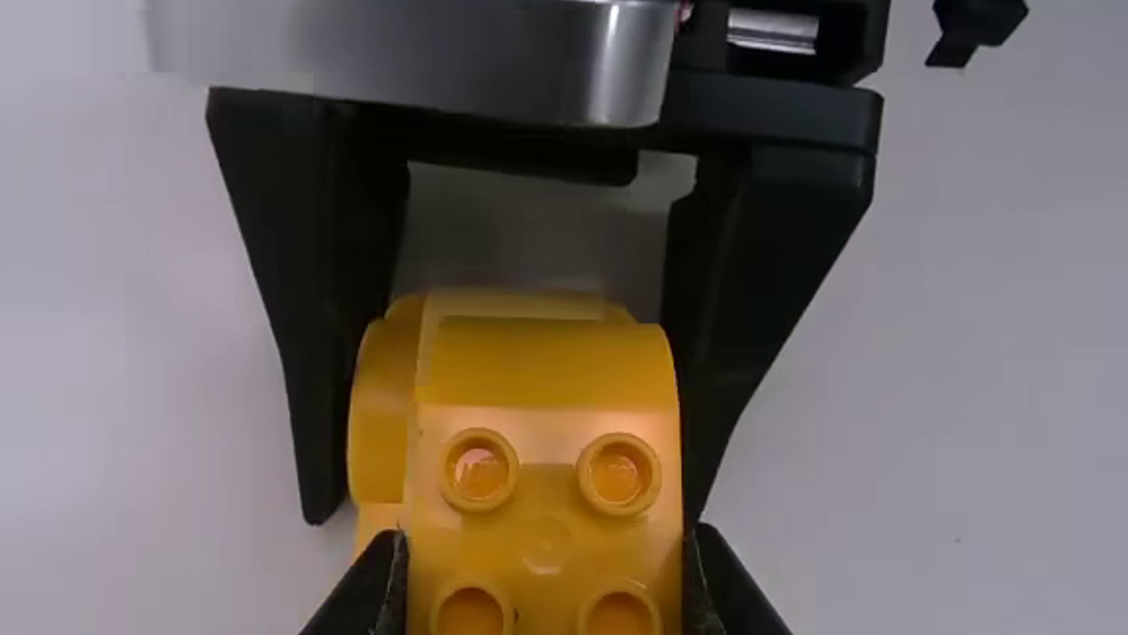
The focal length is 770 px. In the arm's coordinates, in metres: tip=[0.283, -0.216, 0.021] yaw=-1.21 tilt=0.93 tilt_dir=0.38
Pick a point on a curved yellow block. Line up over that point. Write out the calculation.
Curved yellow block: at (545, 498)
Where the gripper would land: (522, 577)
Error right in the image ≈ 0.003 m
Error up in the image ≈ 0.007 m
Image right, in the arm's axes = (cos(yaw), sin(yaw)) = (cos(-1.21), sin(-1.21)) = (0.353, -0.936)
Image up, in the arm's axes = (-sin(yaw), cos(yaw)) = (0.936, 0.353)
Move = error right × image right + error up × image up = 0.003 × (0.353, -0.936) + 0.007 × (0.936, 0.353) = (0.008, 0.000) m
New position = tip + move = (0.283, -0.216) + (0.008, 0.000) = (0.291, -0.216) m
Length of the move = √(0.008² + 0.000²) = 0.008 m
Lined up already (within 0.02 m)? 0.008 < 0.02, so yes
